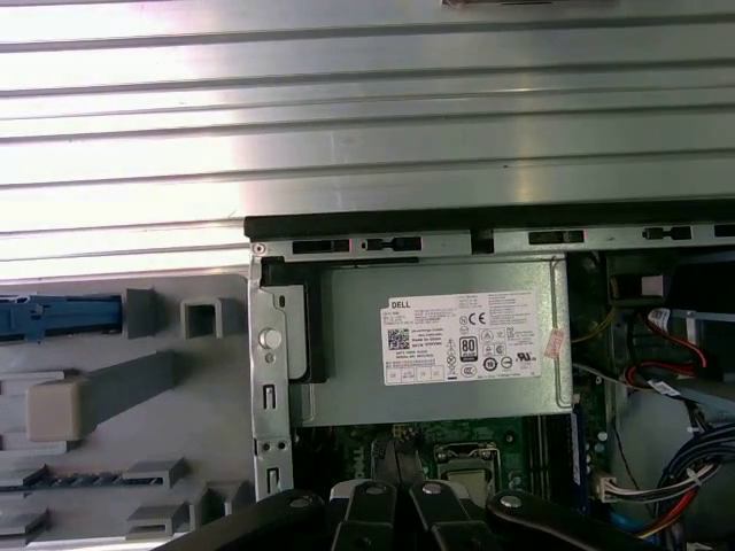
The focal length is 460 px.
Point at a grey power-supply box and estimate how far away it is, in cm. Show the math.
Pixel: (442, 339)
Opposite edges: (326, 345), (557, 333)
Size in pixels = sqrt((557 - 326)**2 + (345 - 333)**2) = 231 px
Physical size ~ 11.3 cm
Distance = focal length * physical size / size in pixels = 460 * 11.3 / 231 = 22.5 cm
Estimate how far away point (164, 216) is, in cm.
37.8
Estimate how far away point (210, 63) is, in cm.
38.1
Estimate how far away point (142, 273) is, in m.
0.377
